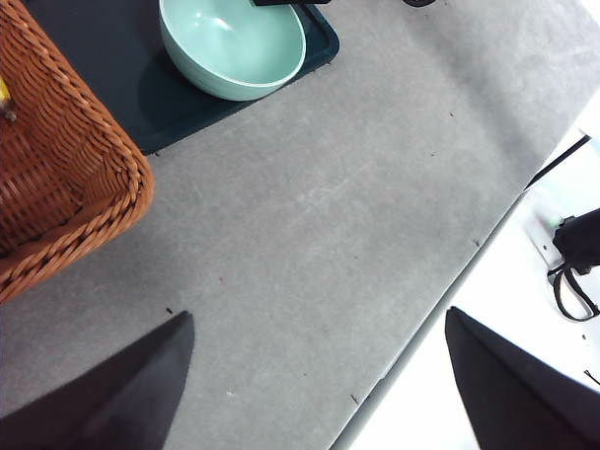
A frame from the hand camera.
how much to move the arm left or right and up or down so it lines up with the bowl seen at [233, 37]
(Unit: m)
left 0.084, then up 0.078
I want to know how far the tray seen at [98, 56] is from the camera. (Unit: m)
0.355
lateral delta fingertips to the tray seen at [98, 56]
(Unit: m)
left 0.177
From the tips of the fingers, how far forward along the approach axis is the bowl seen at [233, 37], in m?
0.349
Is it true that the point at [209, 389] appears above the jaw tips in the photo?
no
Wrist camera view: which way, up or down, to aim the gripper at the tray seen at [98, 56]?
up
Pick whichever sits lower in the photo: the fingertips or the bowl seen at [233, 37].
the fingertips
